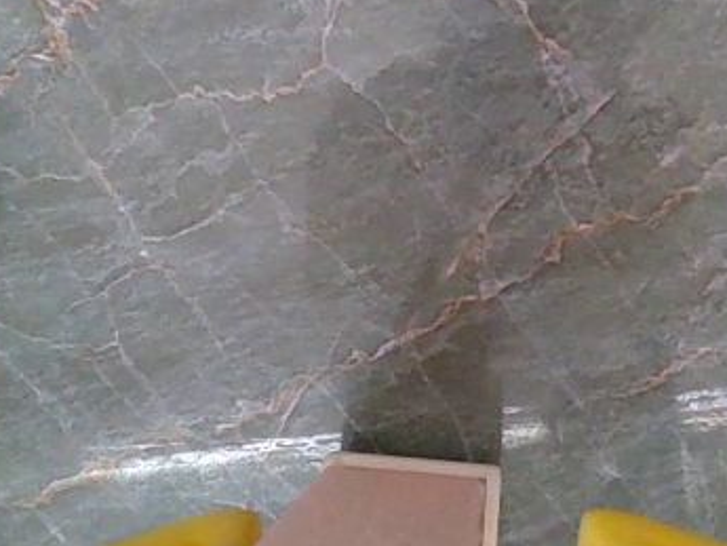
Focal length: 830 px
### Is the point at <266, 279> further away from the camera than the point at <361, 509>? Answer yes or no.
Yes

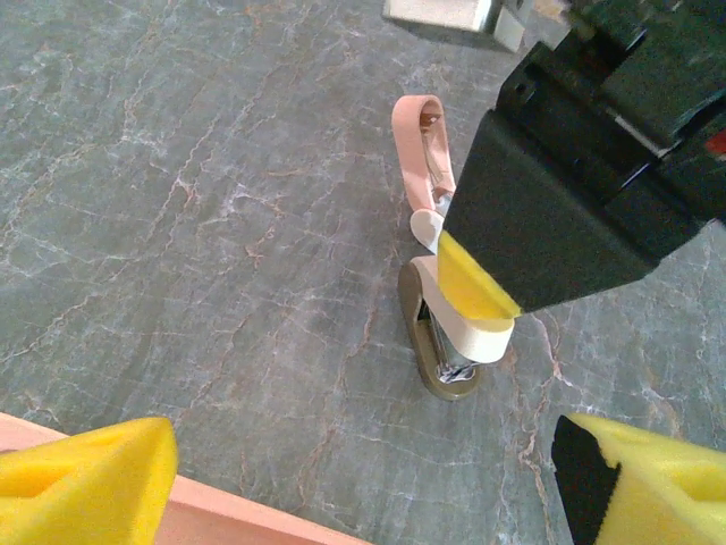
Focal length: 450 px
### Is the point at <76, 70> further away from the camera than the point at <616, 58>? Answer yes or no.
Yes

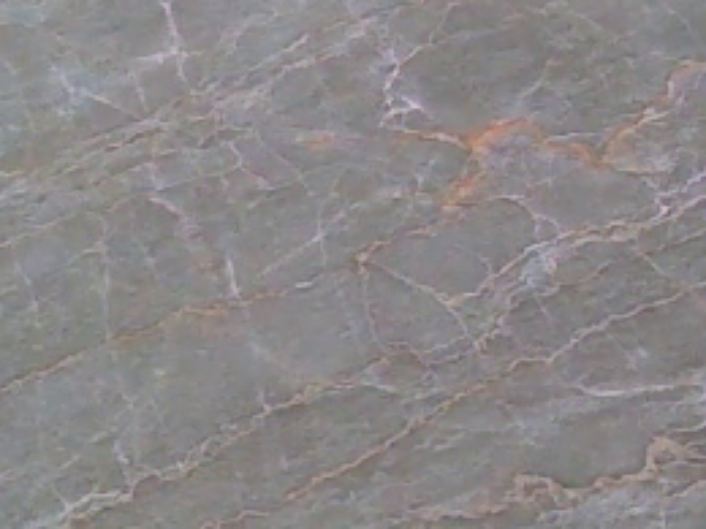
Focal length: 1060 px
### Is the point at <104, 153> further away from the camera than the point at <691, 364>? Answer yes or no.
Yes

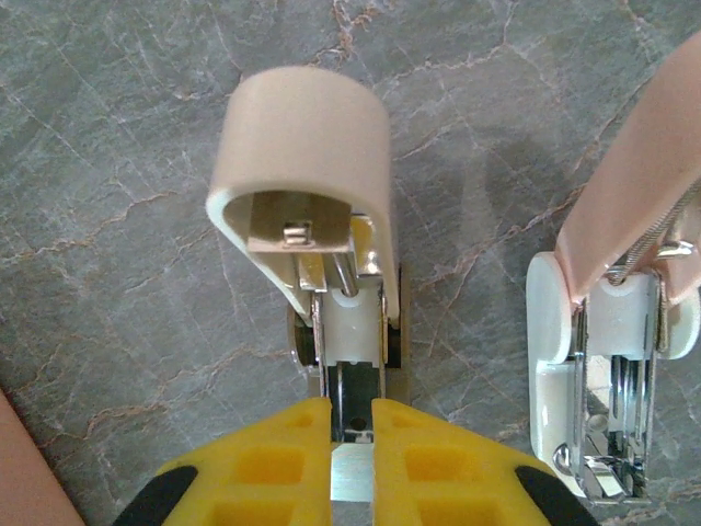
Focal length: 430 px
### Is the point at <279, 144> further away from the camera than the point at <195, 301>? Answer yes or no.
No

